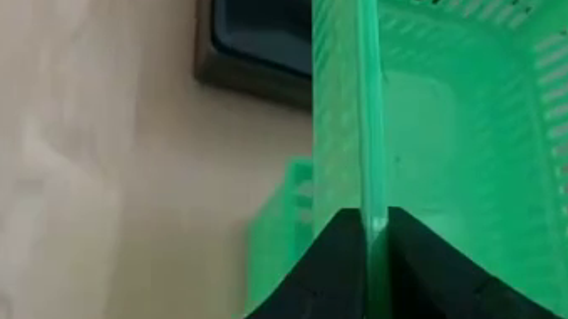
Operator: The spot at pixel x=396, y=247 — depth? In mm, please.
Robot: 86 millimeters
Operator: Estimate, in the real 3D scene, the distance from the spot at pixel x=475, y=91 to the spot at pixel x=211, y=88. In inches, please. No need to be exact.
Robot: 6 inches
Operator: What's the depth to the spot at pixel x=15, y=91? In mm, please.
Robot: 246 millimeters
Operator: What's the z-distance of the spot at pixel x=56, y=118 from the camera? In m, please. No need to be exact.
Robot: 0.25 meters
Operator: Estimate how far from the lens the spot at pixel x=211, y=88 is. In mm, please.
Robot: 305 millimeters
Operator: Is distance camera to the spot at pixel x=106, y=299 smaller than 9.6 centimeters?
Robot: no
